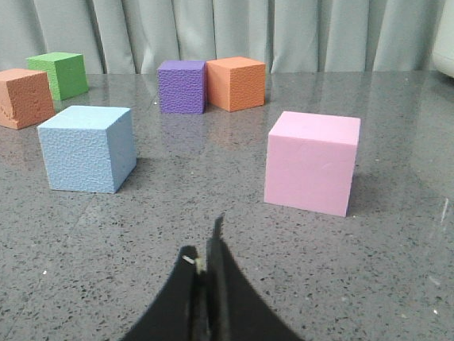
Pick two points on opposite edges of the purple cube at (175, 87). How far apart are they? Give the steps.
Physical size ≈ 6.2 cm
Endpoints: (159, 87), (205, 87)
Apparent size = 205 - 159 = 46 px
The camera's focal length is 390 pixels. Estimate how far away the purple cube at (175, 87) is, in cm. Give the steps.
Depth = focal length * physical size / apparent size = 390 * 6.2 / 46 = 52.6 cm
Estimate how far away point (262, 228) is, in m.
0.285
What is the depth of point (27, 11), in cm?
73.7
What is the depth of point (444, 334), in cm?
19.8
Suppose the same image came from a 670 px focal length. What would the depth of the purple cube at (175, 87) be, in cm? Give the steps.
Depth = focal length * physical size / apparent size = 670 * 6.2 / 46 = 90.3 cm
